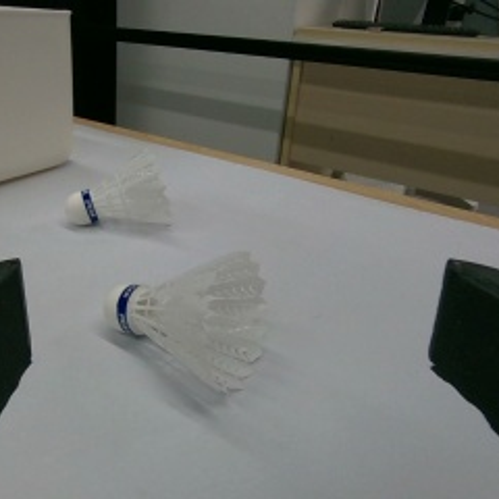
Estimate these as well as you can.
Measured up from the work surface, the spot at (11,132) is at 50 mm.
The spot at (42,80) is 92 mm above the work surface.
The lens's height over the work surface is 151 mm.
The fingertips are 94 mm off the work surface.
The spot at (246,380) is 0 mm above the work surface.
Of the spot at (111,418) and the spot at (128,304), the spot at (128,304) is higher.
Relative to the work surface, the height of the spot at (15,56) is 113 mm.
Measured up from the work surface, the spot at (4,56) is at 114 mm.
